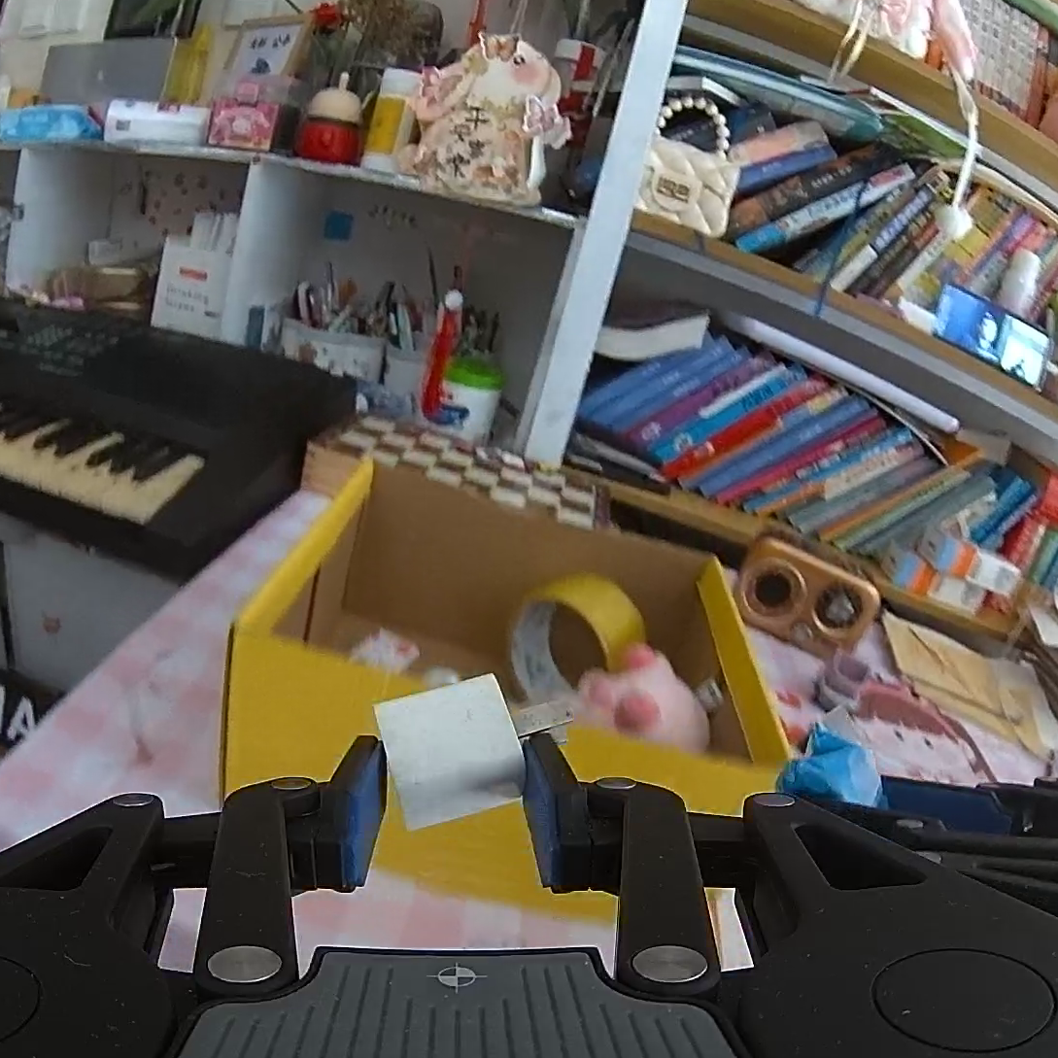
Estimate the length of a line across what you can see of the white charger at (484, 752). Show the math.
Real size ~ 2.7 cm
Opposite edges: (465, 679), (499, 806)
Apparent size = sqrt((499 - 465)**2 + (806 - 679)**2) = 131 px
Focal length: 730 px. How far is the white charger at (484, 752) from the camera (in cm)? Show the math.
Depth = focal length * real size / apparent size = 730 * 2.7 / 131 = 15.0 cm
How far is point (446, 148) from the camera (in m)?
0.628
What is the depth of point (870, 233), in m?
0.657
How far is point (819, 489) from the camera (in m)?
0.793
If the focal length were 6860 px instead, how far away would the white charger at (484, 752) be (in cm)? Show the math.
Depth = focal length * real size / apparent size = 6860 * 2.7 / 131 = 141.4 cm
